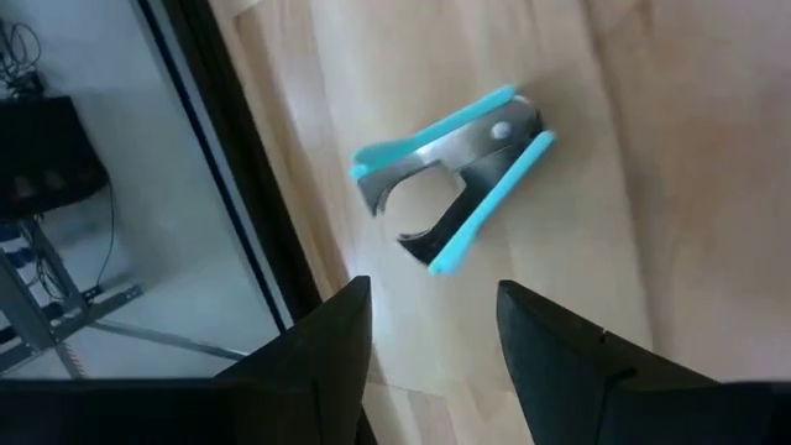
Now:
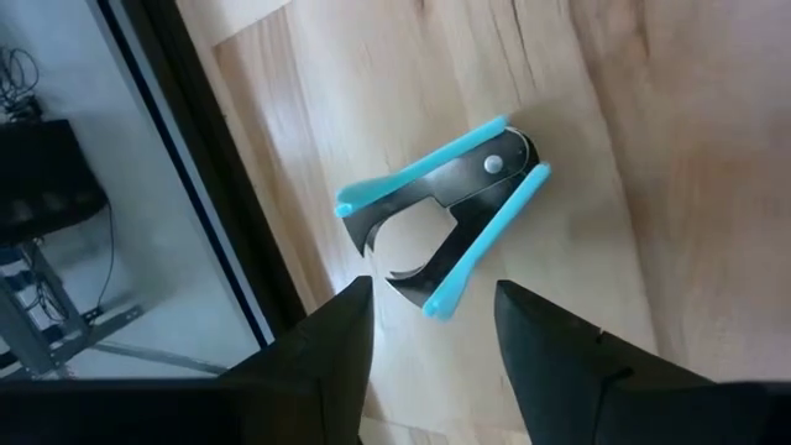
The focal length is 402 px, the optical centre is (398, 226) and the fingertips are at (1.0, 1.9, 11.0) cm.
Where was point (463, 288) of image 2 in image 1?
[466, 250]
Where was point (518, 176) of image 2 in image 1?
[524, 142]
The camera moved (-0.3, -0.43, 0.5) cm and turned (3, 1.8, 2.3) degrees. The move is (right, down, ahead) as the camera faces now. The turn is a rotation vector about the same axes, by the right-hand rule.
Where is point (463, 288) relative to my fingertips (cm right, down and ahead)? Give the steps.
Same point in image 1: (466, 250)
Lens distortion: small
Without the rotation = (466, 250) rotated by (-3, -1.8, -2.3) degrees = (455, 269)
Shift in y = 269 - 288 = -19 px
Pixels from centre = 269 - 226 = 43 px
Depth = (focal length * move down - pixels from centre * move ahead) / shift = (402 * (-0.43) - 43 * 0.5) / (-19) = (-172.86 - 21.5) / (-19) = -194.36 / (-19) = 10.2 cm
Right of the camera = (x - centre x) * depth / focal length = (463 - 398) * 10.2 / 402 = 1.6 cm
Down from the camera = (y - centre y) * depth / focal length = (288 - 226) * 10.2 / 402 = 1.6 cm
Offset = (right, down, depth) - fingertips = (1.6, 1.6, 10.2) - (1.0, 1.9, 11.0) = (0.6, -0.3, -0.8) cm
Between the fingers? yes
